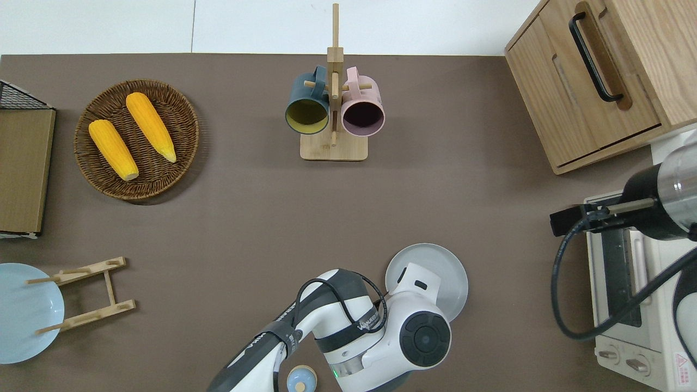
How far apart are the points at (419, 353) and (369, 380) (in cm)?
8.1
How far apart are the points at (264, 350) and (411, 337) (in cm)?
18.2
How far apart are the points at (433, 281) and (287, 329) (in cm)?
28.0
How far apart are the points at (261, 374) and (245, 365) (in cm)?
2.1
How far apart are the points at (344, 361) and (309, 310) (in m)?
0.09
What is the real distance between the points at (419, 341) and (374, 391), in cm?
9.9
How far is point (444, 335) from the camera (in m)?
0.49
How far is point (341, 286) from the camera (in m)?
0.52
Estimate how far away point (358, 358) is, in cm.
50.5
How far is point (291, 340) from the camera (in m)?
0.46
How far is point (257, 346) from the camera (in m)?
0.44
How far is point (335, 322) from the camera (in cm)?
51.1
